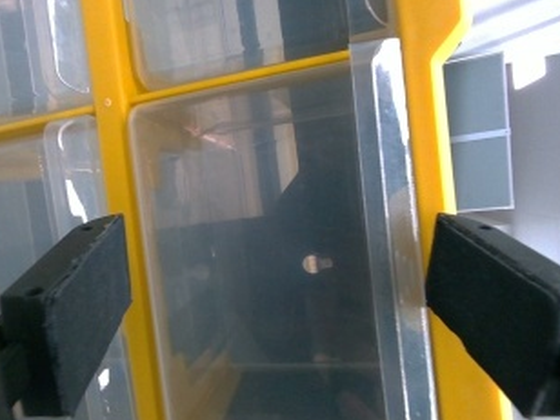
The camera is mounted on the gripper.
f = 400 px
> Find the distance between the point at column 430, row 62 and the point at column 202, row 193. Use m. Use a full sentence.
The distance from the point at column 430, row 62 to the point at column 202, row 193 is 0.07 metres.
> How far does the point at column 408, row 148 lie from the point of view of this shot? Use m. Use a full sentence.
The point at column 408, row 148 has a depth from the camera of 0.10 metres.
> Order the point at column 430, row 62 and the point at column 77, row 86 by distance to the camera: which is closest? Use a full sentence.
When the point at column 430, row 62 and the point at column 77, row 86 are compared by distance to the camera, the closer is the point at column 430, row 62.
> Check whether the distance from the camera to the point at column 193, row 186 exceeds 0.079 metres. Answer yes or no.
Yes.
> Range to the point at column 195, row 280? Use m. Use a full sentence.
The range from the camera to the point at column 195, row 280 is 0.13 metres.
